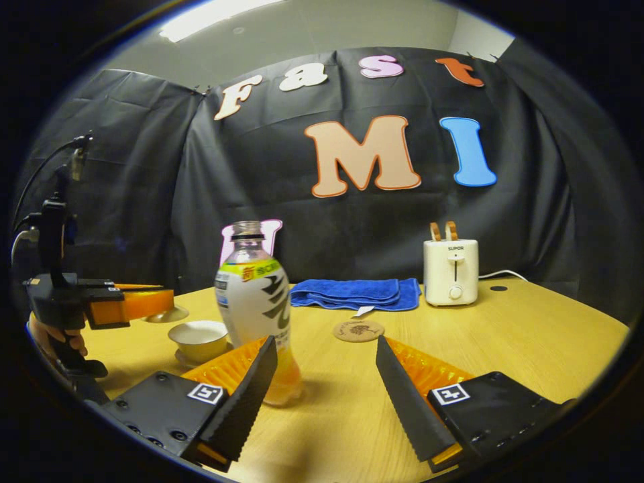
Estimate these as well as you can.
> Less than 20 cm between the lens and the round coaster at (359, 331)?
No
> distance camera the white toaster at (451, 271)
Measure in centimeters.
About 39.5 cm
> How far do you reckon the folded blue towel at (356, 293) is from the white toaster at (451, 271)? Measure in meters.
About 0.255 m
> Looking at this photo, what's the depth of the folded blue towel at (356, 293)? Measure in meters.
About 0.546 m
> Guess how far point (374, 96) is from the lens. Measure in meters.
About 0.640 m
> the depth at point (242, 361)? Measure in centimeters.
About 10.0 cm
